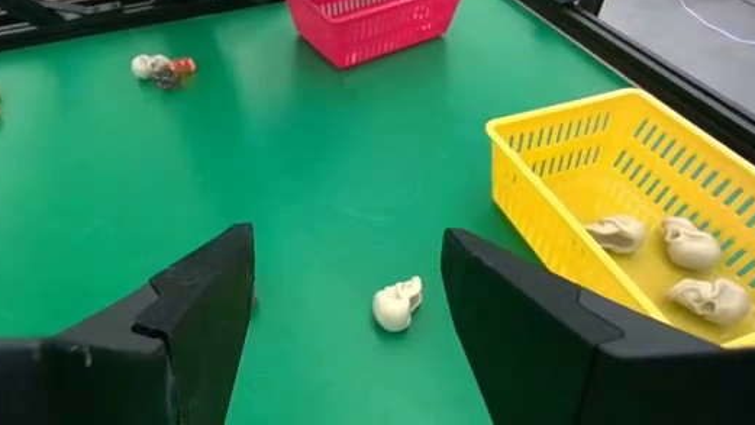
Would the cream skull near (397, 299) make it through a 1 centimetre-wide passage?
no
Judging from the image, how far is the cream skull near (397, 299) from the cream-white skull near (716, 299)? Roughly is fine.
16 centimetres
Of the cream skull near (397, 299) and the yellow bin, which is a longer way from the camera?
the yellow bin
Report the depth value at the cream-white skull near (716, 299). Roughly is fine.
23 centimetres
